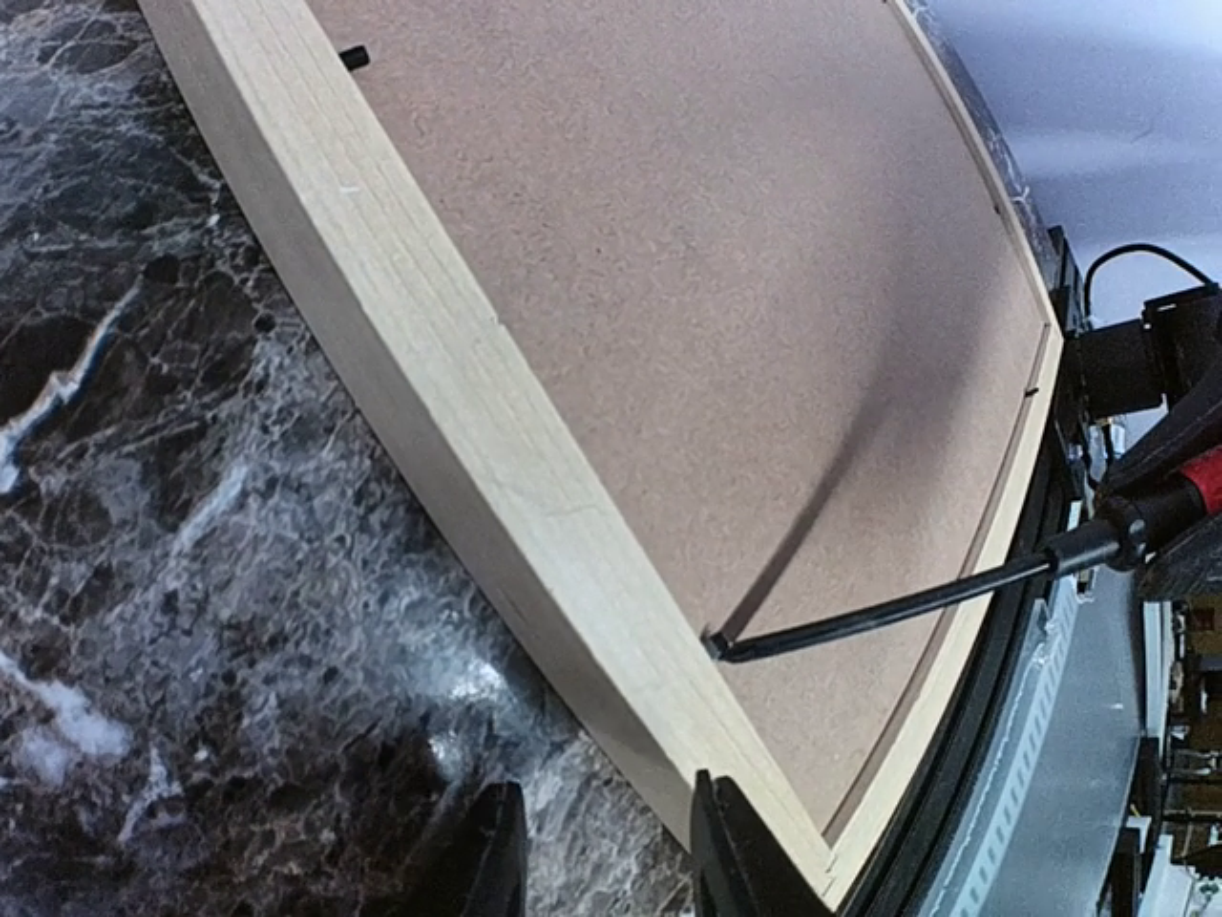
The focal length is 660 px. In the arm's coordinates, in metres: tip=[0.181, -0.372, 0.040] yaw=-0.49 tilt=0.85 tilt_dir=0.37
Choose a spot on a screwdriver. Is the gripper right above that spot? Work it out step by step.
Screwdriver: at (1131, 526)
Going straight down, the gripper lands at: (522, 770)
Offset right in the picture ~ 0.088 m
Offset up in the picture ~ 0.039 m
Picture right, in the arm's axes = (cos(yaw), sin(yaw)) = (cos(-0.49), sin(-0.49)) = (0.882, -0.471)
Picture up, in the arm's axes = (-sin(yaw), cos(yaw)) = (0.471, 0.882)
Move = offset right * picture right + offset up * picture up = 0.088 * (0.882, -0.471) + 0.039 * (0.471, 0.882) = (0.096, -0.007) m
Goal = tip + move = (0.181, -0.372) + (0.096, -0.007) = (0.277, -0.379) m
Distance to move = sqrt(0.096**2 + (-0.007)**2) = 0.096 m
Lined up (within 0.02 m)? 0.096 >= 0.02, so no
